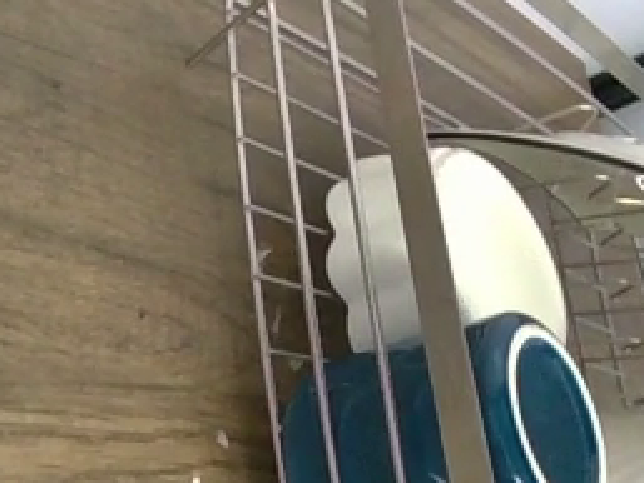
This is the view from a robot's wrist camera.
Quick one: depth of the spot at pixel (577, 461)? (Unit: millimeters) 340mm
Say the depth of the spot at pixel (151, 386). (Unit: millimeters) 348mm
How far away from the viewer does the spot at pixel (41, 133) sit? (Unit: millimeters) 347mm
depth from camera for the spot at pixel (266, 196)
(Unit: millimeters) 446mm
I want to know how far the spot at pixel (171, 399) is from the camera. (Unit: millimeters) 353mm
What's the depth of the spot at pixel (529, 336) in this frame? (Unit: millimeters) 339mm
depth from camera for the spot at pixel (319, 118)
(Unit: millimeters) 506mm
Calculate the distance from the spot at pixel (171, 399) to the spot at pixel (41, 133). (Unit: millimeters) 106mm
